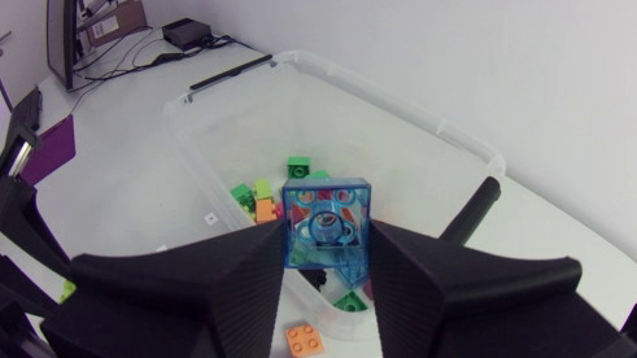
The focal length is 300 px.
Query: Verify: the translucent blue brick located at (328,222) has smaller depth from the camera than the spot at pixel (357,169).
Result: yes
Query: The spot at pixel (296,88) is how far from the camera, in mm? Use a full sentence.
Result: The distance between the lens and the spot at pixel (296,88) is 366 mm.
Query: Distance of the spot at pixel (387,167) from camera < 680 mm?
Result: yes
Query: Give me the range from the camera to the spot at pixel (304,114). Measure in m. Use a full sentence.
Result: The spot at pixel (304,114) lies at roughly 0.381 m from the camera.
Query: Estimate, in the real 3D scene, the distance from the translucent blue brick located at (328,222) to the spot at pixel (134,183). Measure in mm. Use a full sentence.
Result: distance from the translucent blue brick located at (328,222) to the spot at pixel (134,183) is roughly 459 mm
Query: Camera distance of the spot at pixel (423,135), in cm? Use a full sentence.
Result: The spot at pixel (423,135) lies at roughly 25.5 cm from the camera.
